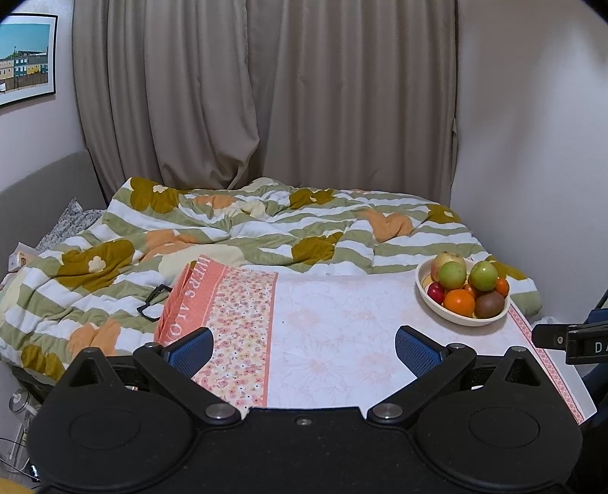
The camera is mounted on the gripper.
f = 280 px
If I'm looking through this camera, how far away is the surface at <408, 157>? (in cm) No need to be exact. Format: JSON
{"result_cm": 151}
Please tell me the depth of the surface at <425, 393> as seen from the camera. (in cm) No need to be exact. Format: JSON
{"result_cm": 7}
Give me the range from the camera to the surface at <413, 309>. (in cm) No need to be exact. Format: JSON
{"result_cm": 47}
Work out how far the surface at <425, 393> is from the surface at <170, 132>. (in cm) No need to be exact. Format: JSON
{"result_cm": 157}
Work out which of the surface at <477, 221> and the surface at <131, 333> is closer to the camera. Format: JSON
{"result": "surface at <131, 333>"}
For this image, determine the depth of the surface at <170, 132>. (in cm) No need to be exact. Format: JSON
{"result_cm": 125}
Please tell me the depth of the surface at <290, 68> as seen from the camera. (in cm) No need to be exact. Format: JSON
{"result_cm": 118}
